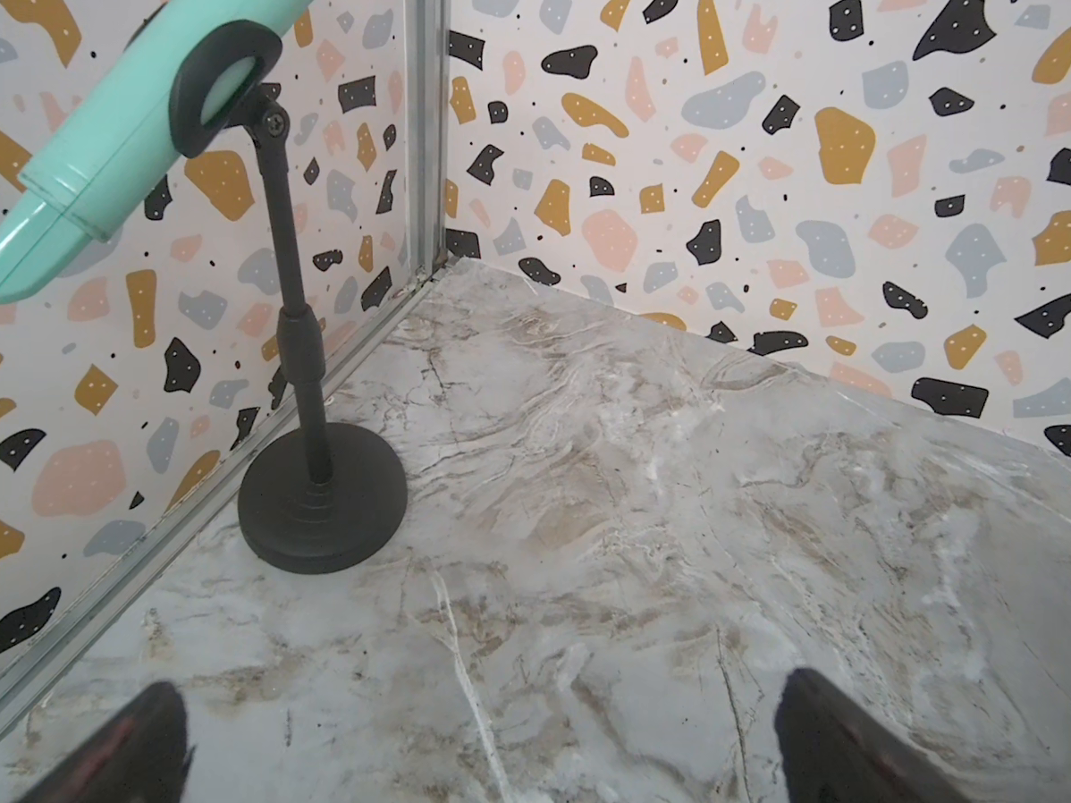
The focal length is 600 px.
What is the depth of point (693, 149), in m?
0.516
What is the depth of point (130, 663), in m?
0.339
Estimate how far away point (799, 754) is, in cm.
8.7
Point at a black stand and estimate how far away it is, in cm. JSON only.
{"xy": [326, 481], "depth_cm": 41.0}
